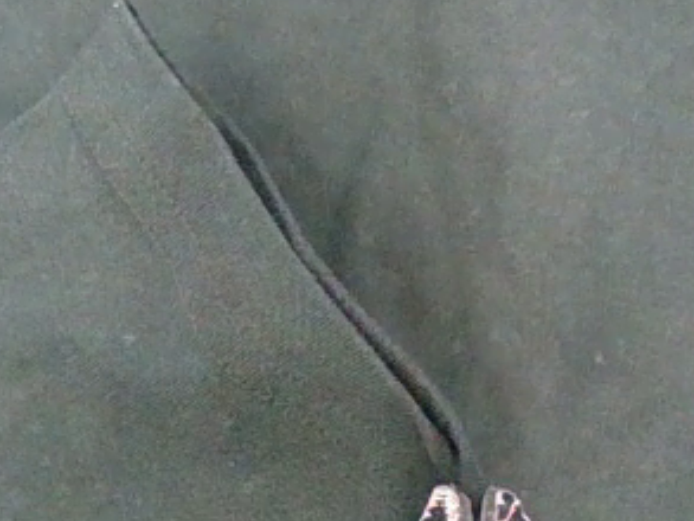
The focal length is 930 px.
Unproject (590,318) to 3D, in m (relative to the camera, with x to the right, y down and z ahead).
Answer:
(0.049, 0.011, 0.183)

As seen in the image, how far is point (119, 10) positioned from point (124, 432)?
0.274 feet

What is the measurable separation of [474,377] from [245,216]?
0.055m

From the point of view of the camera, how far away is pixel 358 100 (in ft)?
0.641

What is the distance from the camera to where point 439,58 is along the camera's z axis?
19.6 centimetres

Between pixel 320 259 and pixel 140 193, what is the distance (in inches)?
1.45

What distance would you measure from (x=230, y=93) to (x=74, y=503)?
8.6 centimetres

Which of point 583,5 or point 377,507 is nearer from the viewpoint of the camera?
point 377,507

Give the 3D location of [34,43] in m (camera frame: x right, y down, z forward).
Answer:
(-0.061, -0.042, 0.202)

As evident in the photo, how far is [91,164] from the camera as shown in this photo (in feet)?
0.637

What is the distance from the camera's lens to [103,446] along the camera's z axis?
0.181m

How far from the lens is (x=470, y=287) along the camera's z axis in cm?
18.6

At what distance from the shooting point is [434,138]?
193mm

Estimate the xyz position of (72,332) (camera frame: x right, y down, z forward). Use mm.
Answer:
(-51, 14, 185)

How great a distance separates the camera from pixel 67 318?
18.6cm

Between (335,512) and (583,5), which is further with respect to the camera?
(583,5)

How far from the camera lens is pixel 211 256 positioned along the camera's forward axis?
186 mm

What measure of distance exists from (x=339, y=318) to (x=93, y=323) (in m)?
0.047

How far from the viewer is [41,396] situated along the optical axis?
0.601ft

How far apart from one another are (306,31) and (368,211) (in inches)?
1.54
